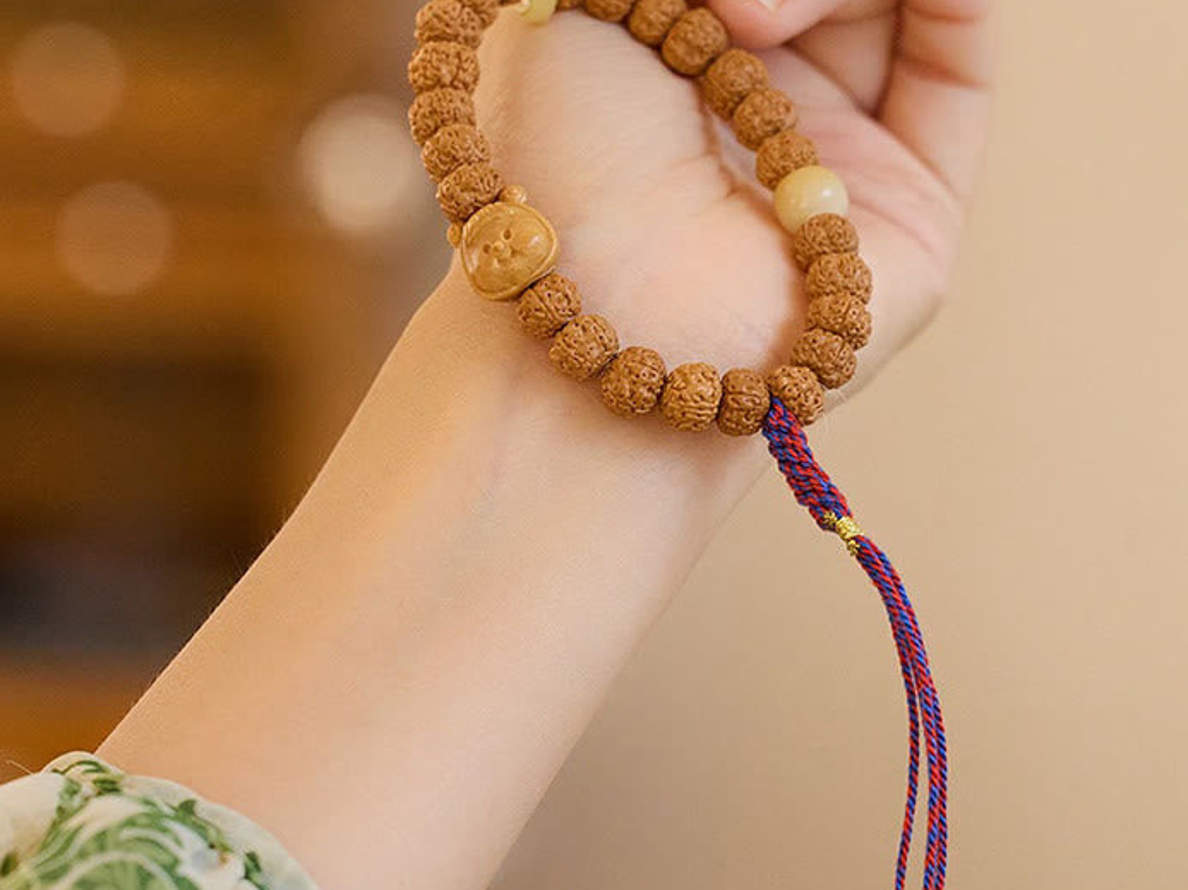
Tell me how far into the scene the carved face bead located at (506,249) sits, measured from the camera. About 0.333m.
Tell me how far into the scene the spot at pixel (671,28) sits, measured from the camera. About 0.369m.
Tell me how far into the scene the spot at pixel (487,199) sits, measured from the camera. About 0.340m.
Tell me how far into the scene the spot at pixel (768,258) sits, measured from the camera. About 0.353m.
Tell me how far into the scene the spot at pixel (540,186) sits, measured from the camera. About 0.355m.
